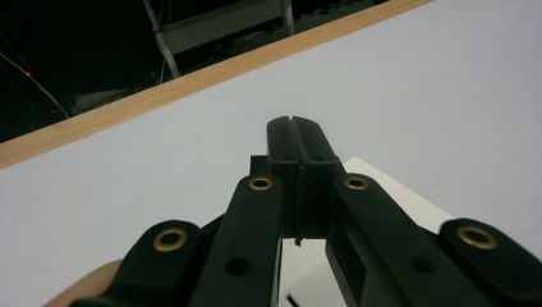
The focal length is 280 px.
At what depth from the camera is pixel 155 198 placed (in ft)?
0.695

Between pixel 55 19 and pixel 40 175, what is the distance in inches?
67.25

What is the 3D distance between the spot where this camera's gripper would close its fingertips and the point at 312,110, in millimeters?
161

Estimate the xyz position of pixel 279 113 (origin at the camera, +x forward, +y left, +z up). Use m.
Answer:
(0.269, -0.008, 0.039)

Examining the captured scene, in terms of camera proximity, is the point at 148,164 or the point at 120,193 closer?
the point at 120,193

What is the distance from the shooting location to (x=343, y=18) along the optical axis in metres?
0.457

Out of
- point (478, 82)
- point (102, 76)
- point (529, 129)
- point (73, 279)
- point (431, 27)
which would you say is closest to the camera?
point (73, 279)

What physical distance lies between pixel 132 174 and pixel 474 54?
36.4 cm

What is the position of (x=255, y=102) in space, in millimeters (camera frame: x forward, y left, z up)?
(290, 17, 53)

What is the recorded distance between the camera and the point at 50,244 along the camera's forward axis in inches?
7.67

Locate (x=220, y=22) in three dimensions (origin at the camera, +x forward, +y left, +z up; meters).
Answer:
(1.655, 0.303, 0.786)

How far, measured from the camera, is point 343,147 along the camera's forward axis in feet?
0.726

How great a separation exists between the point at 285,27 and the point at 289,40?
1488 mm

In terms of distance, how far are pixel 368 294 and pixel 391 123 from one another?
0.200 metres

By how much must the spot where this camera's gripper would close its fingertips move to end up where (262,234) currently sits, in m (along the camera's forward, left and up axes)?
(-0.051, 0.012, -0.016)

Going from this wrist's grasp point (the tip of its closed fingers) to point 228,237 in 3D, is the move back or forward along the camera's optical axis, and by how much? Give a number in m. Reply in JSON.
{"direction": "back", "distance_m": 0.052}

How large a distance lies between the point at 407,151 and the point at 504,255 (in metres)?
0.164

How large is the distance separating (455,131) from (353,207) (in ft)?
0.644

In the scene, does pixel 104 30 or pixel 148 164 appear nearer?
pixel 148 164

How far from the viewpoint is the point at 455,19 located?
1.193ft

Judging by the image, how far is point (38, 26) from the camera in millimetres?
1476

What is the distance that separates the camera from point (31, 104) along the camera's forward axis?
3.990 feet

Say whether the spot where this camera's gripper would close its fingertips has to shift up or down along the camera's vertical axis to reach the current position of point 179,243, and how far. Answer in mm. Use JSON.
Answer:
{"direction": "down", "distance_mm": 18}

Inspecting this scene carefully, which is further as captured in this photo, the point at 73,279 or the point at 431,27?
the point at 431,27

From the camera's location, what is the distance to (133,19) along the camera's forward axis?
5.053 feet

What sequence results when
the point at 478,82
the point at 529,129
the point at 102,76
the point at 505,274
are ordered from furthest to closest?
the point at 102,76 > the point at 478,82 > the point at 529,129 > the point at 505,274

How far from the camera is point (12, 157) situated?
31.4 centimetres
